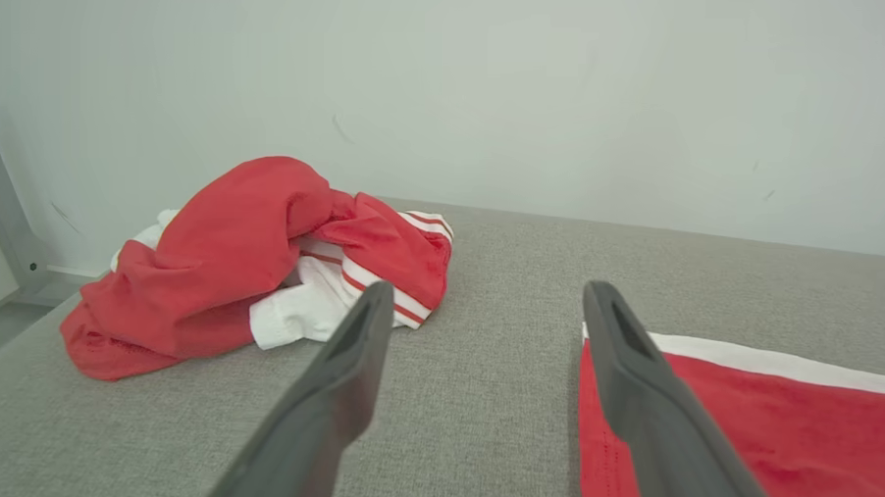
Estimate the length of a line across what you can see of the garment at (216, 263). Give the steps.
Actual span ≈ 20.8 cm
Opposite edges: (82, 287), (447, 223)
Apparent span = √((447 - 82)² + (287 - 223)²) = 371 px
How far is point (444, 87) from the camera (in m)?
0.567
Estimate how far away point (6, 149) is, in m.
0.642
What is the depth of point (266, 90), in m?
0.583
